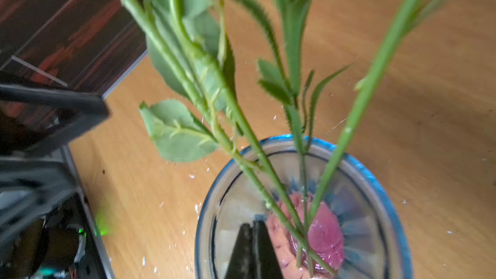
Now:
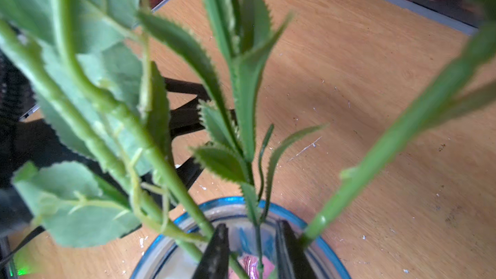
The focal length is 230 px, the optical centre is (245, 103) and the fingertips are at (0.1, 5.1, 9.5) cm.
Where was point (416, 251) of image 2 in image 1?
[461, 213]
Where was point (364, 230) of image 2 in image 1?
[405, 195]
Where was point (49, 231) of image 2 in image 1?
[157, 149]
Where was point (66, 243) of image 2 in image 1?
[168, 158]
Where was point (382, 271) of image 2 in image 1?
[424, 233]
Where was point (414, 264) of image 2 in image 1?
[459, 226]
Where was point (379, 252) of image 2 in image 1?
[420, 215]
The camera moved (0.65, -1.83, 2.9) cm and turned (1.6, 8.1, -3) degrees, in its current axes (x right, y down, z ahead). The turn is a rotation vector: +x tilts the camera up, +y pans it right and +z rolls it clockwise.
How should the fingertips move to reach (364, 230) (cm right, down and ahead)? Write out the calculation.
In image 1: (405, 195)
Lens distortion: small, but non-square pixels can throw off triangulation
Depth by eye ≈ 27.2 cm
Right of the camera ≈ 14.0 cm
Down from the camera ≈ 14.0 cm
Offset = (right, down, depth) - fingertips = (14.0, 14.0, 27.2) - (0.1, 5.1, 9.5) = (13.9, 8.9, 17.7) cm
Between the fingers? no
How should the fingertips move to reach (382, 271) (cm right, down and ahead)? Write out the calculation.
In image 1: (424, 233)
Lens distortion: small, but non-square pixels can throw off triangulation
Depth by eye ≈ 25.2 cm
Right of the camera ≈ 15.0 cm
Down from the camera ≈ 17.2 cm
Offset = (right, down, depth) - fingertips = (15.0, 17.2, 25.2) - (0.1, 5.1, 9.5) = (14.9, 12.1, 15.7) cm
Between the fingers? no
